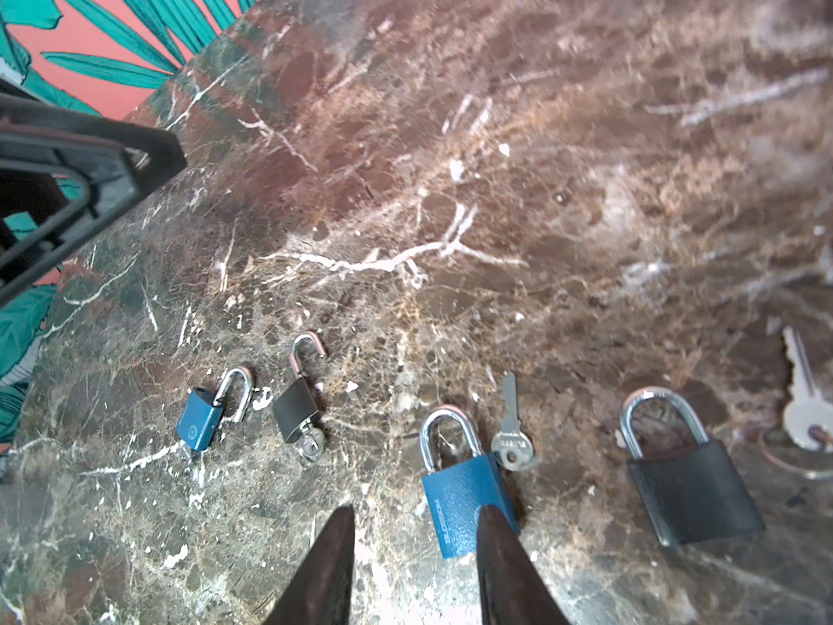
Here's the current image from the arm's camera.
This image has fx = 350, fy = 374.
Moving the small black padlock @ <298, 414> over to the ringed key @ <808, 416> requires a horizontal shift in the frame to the right.
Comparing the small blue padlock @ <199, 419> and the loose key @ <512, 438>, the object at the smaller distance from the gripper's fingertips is the loose key.
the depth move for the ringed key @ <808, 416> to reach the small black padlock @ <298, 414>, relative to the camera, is farther
